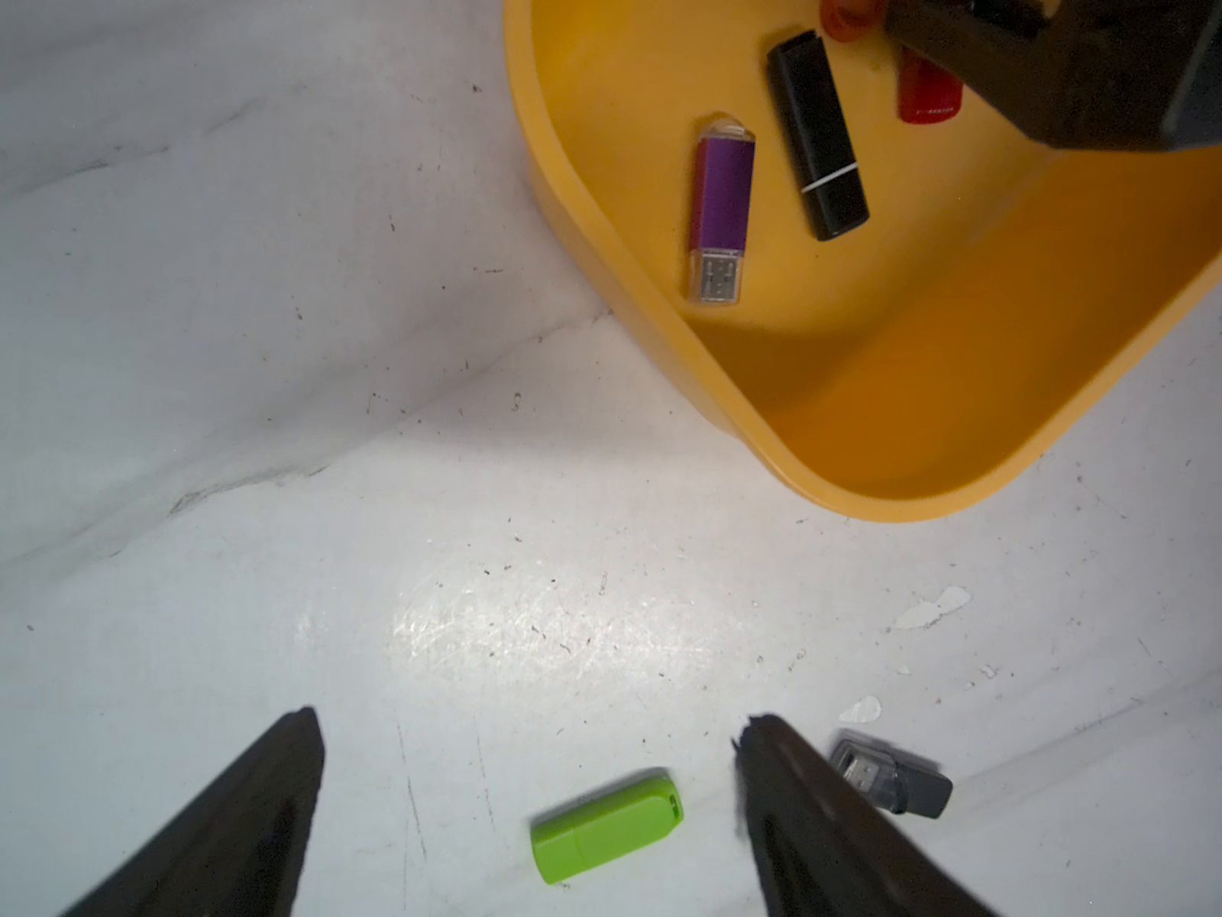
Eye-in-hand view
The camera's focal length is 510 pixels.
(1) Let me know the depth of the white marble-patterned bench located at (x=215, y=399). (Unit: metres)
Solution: Somewhere near 0.161 metres.
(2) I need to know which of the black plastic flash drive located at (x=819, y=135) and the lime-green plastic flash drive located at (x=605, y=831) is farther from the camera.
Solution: That would be the lime-green plastic flash drive.
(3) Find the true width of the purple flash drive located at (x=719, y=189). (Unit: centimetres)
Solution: The purple flash drive located at (x=719, y=189): about 1.7 centimetres.
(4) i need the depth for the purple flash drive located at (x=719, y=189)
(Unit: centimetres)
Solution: Maybe 15.9 centimetres.
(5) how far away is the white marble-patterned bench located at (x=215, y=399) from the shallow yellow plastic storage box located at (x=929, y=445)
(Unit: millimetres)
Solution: 210 millimetres
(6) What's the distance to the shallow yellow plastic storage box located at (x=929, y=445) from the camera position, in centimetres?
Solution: Roughly 14.1 centimetres from the viewpoint.
